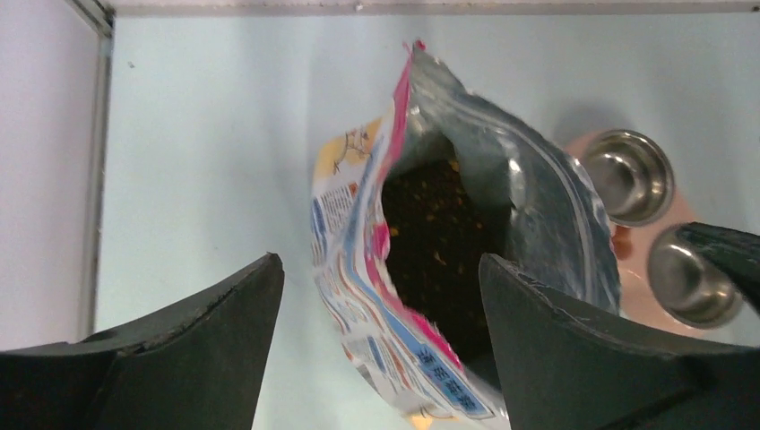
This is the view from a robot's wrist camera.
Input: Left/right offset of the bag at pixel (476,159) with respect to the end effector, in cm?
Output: 7.1 centimetres right, roughly.
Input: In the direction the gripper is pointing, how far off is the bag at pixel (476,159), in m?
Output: Estimated 0.127 metres.
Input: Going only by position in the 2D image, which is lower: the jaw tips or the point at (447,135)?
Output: In the 2D image, the jaw tips appear lower than the point at (447,135).
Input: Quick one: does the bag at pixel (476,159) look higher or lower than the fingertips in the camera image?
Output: In the camera image, the bag at pixel (476,159) appears higher than the fingertips.
